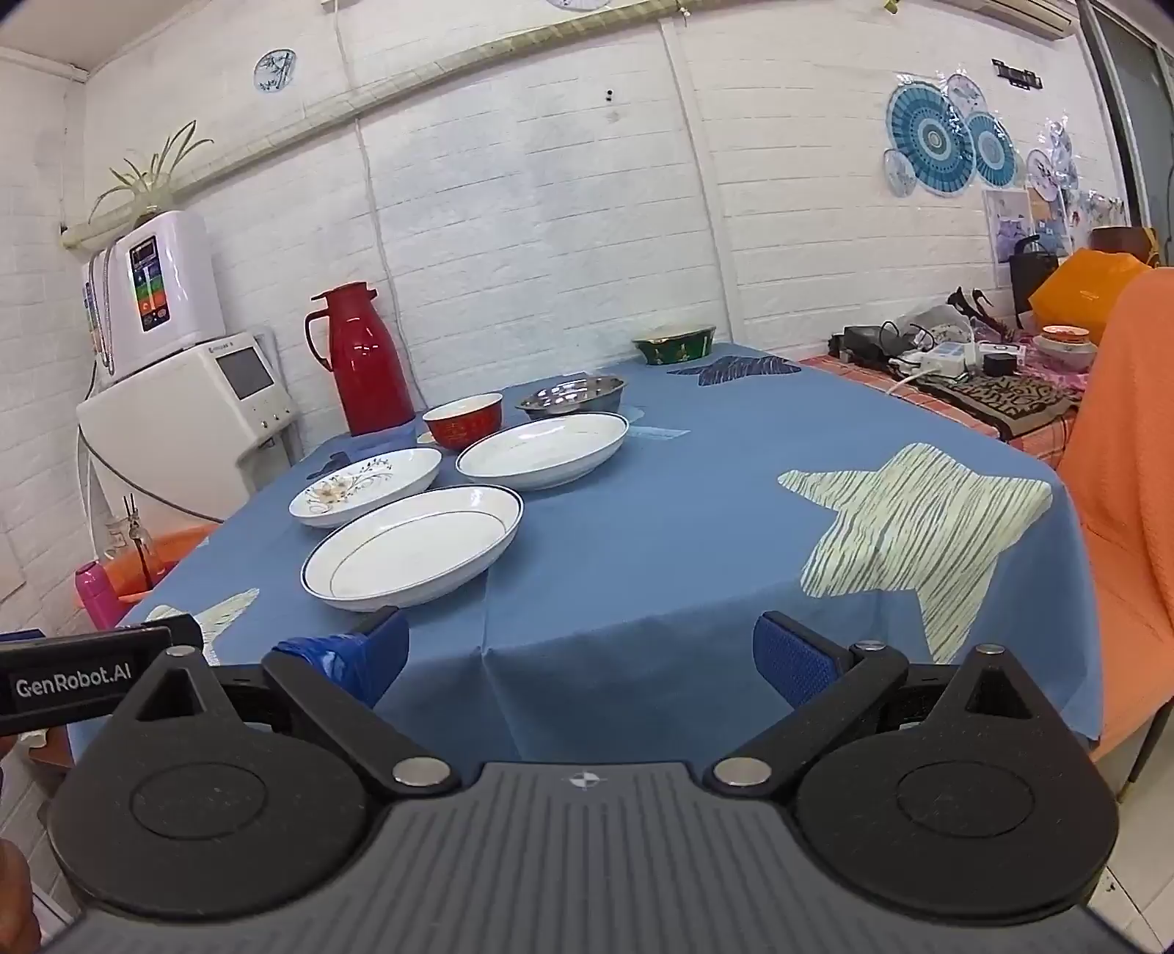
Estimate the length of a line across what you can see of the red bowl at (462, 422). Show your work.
Physical size ~ 9.3 cm
Edge pixels: (433, 435), (501, 409)
Size in the image = sqrt((501 - 433)**2 + (435 - 409)**2) = 73 px
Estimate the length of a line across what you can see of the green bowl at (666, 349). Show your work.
Physical size ~ 13.5 cm
Edge pixels: (642, 353), (713, 341)
Size in the image = sqrt((713 - 642)**2 + (353 - 341)**2) = 72 px
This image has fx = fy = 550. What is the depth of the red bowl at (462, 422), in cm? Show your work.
Depth = focal length * physical size / size in the image = 550 * 9.3 / 73 = 70.1 cm
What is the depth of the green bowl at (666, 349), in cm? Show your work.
Depth = focal length * physical size / size in the image = 550 * 13.5 / 72 = 103.1 cm
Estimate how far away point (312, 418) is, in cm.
109.3
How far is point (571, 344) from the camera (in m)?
1.104
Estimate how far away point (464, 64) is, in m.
0.852
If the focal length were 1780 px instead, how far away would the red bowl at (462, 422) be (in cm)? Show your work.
Depth = focal length * physical size / size in the image = 1780 * 9.3 / 73 = 226.8 cm
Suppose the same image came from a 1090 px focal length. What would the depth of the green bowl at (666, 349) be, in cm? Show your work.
Depth = focal length * physical size / size in the image = 1090 * 13.5 / 72 = 204.4 cm
